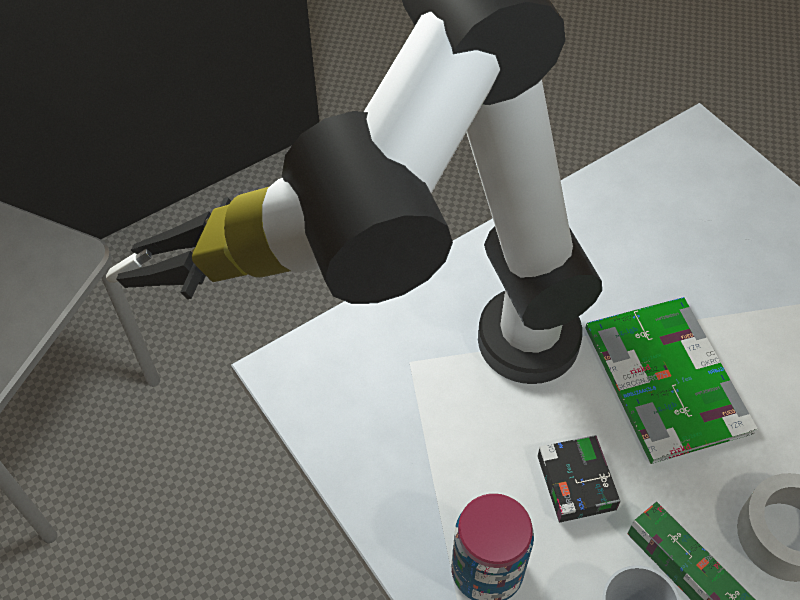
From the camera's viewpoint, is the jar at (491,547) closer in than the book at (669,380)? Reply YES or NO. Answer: YES
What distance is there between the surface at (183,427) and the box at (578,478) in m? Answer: ~1.137 meters
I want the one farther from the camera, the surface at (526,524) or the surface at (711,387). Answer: The surface at (711,387), by depth.
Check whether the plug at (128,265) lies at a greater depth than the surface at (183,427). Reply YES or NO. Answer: NO
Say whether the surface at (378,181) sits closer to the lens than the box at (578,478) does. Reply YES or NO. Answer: YES
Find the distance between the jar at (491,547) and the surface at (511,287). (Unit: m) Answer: roughly 0.294 meters
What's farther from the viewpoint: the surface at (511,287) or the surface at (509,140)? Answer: The surface at (511,287) is farther.
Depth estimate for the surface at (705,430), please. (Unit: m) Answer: Approximately 1.208 meters.
